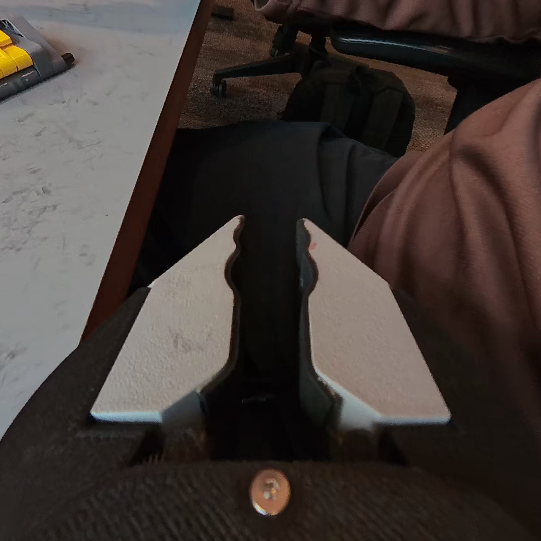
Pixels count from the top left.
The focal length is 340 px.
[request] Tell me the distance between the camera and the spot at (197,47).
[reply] 25.2 cm.
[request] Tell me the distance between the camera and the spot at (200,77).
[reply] 128.7 cm.
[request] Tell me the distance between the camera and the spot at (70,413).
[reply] 6.6 cm.
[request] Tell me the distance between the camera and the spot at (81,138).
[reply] 16.2 cm.
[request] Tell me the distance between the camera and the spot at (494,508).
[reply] 5.2 cm.
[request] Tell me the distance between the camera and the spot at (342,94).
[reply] 67.3 cm.
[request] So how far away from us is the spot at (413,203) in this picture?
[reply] 16.1 cm.
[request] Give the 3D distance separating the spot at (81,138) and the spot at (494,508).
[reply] 19.3 cm.
